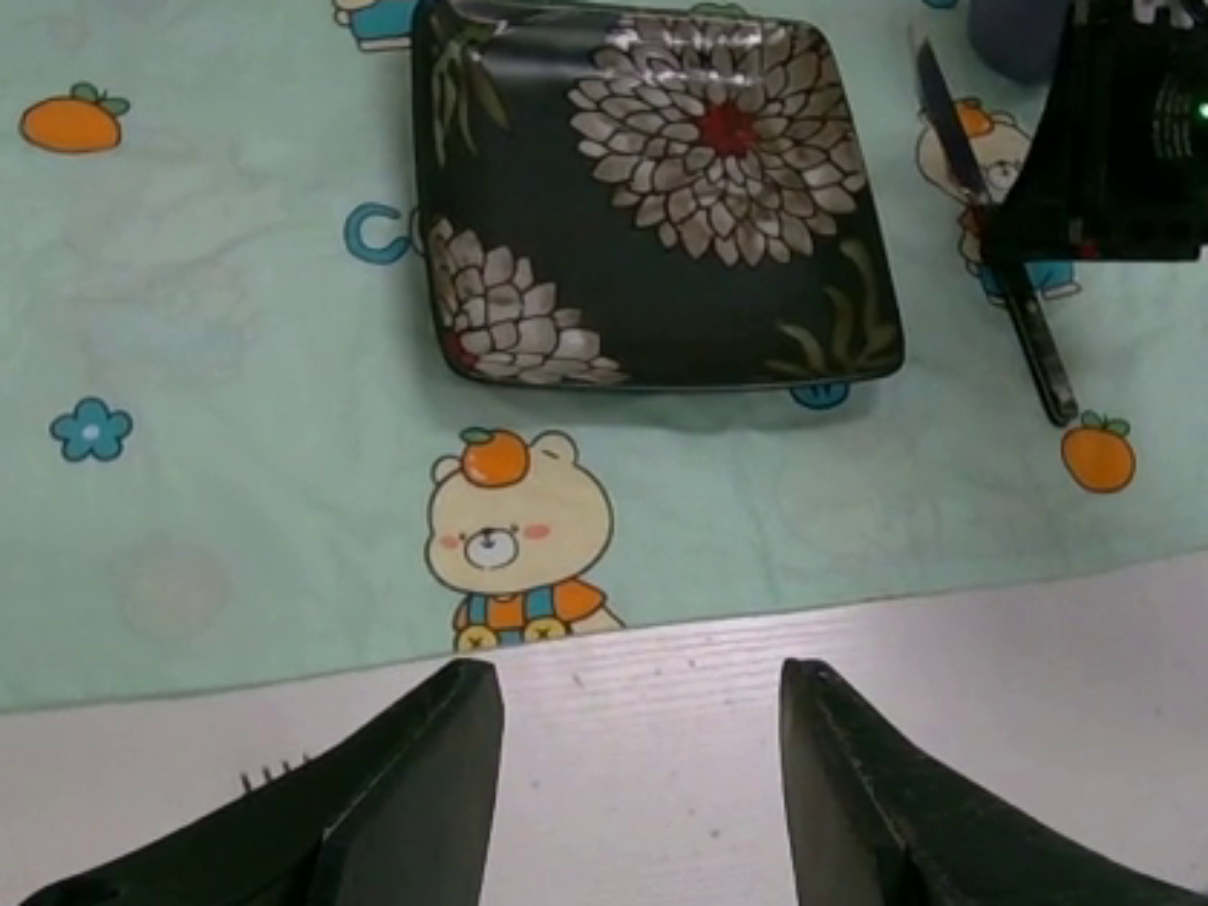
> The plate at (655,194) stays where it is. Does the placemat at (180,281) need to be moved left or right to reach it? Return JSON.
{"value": "right"}
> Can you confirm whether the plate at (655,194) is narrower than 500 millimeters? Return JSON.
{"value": true}
